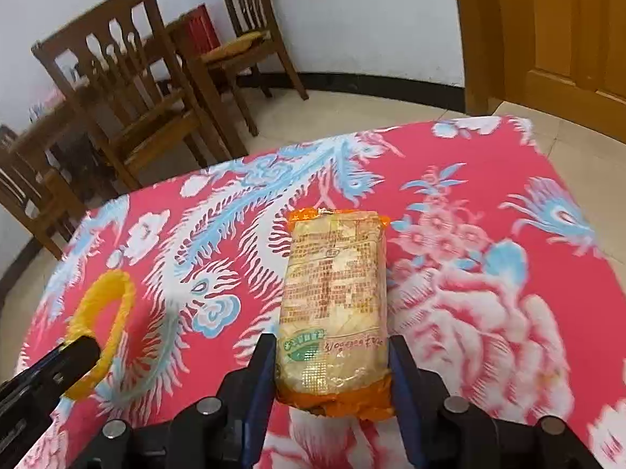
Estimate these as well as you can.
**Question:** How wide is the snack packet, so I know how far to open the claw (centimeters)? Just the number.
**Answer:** 3.9

